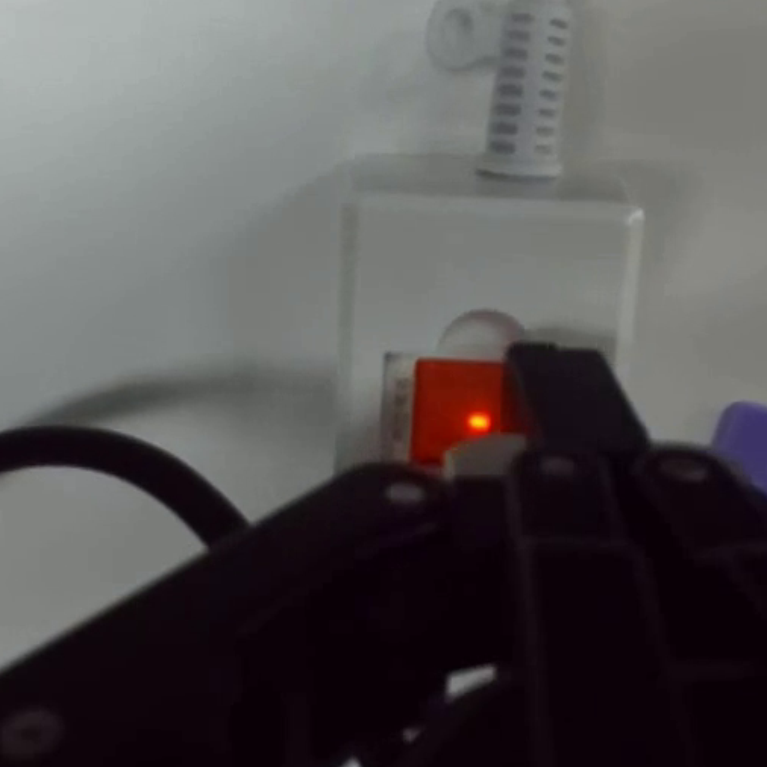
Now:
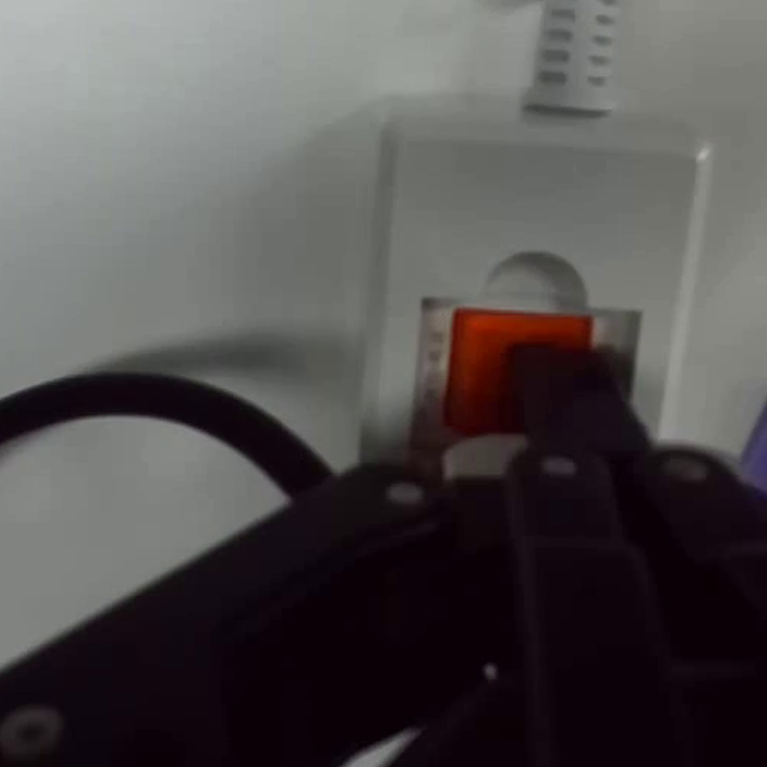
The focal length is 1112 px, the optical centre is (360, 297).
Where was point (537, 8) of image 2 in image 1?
[489, 79]
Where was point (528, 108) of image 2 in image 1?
[481, 173]
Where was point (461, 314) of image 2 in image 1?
[422, 363]
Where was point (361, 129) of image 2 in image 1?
[334, 189]
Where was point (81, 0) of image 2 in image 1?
[74, 80]
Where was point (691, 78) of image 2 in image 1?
[635, 134]
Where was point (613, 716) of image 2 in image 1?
on the gripper
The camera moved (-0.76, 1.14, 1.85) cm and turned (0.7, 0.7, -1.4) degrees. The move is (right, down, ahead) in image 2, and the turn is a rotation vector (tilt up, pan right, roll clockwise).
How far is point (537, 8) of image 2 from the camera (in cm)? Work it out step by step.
Match in image 1: (489, 79)
Lens distortion: small
Without the rotation = (489, 79) rotated by (-0.7, -0.7, 1.4) degrees = (480, 96)
Shift in y = 96 - 8 = 88 px
Pixels from centre = 96 - 297 = -201 px
Depth = (focal length × move down - pixels from centre × move ahead) / shift = (1112 × 1.14 - (-201) × 1.85) / 88 = (1267.68 - (-371.85)) / 88 = 1639.53 / 88 = 18.6 cm
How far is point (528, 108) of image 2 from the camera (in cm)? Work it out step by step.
Match in image 1: (481, 173)
Lens distortion: small
Without the rotation = (481, 173) rotated by (-0.7, -0.7, 1.4) degrees = (470, 190)
Shift in y = 190 - 108 = 82 px
Pixels from centre = 190 - 297 = -107 px
Depth = (focal length × move down - pixels from centre × move ahead) / shift = (1112 × 1.14 - (-107) × 1.85) / 82 = (1267.68 - (-197.95)) / 82 = 1465.63 / 82 = 17.9 cm
